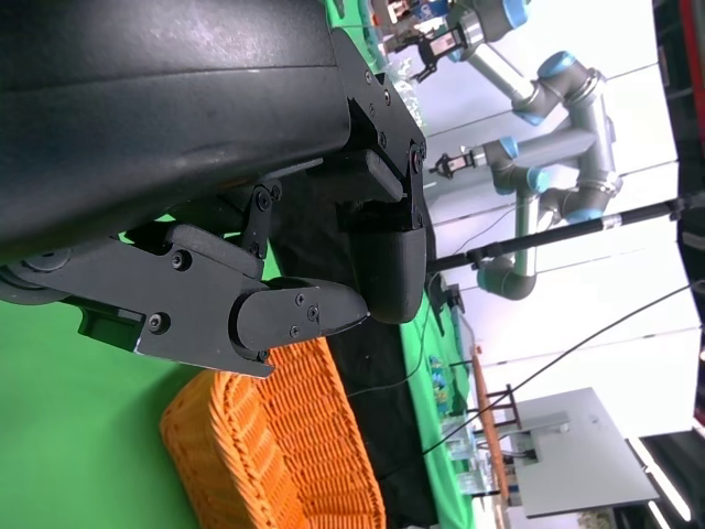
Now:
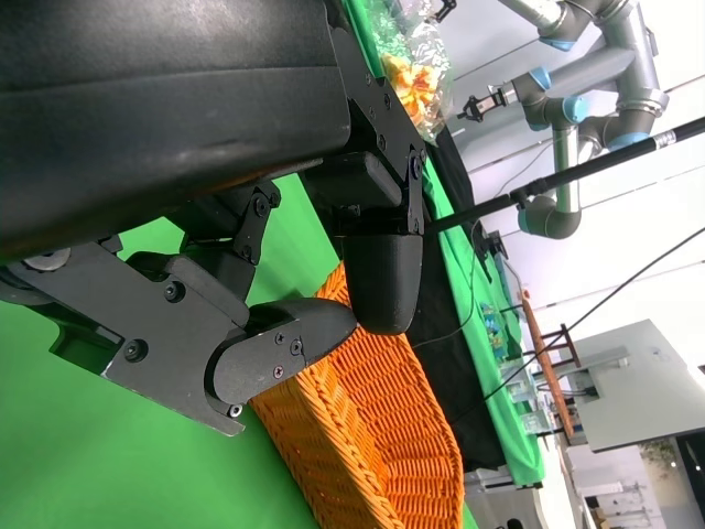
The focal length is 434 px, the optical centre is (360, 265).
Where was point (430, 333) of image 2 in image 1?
[375, 381]
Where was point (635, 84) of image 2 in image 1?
[594, 164]
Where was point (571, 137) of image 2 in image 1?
[532, 205]
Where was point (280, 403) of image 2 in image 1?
[194, 447]
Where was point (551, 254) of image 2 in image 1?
[504, 313]
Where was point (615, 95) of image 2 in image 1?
[576, 172]
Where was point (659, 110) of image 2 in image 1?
[613, 192]
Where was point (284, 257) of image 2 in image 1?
hidden
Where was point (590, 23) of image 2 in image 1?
[559, 104]
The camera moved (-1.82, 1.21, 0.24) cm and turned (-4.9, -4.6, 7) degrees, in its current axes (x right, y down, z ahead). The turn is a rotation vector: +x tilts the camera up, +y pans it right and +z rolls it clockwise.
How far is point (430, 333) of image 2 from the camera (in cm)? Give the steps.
Same point in image 1: (375, 381)
Lens distortion: small
Corrected for the turn = (375, 381) rotated by (4.9, 4.6, -7) degrees = (421, 338)
Parallax in x = 421 - 430 = -9 px, too small to triangulate
Estimated depth ≈ 97.2 cm
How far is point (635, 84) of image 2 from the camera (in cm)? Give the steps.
Same point in image 1: (594, 164)
Lens distortion: small
Corrected for the turn = (594, 164) rotated by (4.9, 4.6, -7) degrees = (631, 86)
Parallax in x = 631 - 635 = -4 px, too small to triangulate
Estimated depth ≈ 143.9 cm
